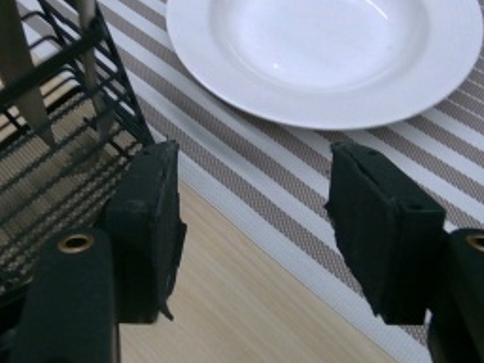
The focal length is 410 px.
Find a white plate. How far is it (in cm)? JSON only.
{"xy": [326, 21], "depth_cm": 30.9}
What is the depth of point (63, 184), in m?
0.26
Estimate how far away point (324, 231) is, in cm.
23.4
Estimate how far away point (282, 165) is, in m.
0.26
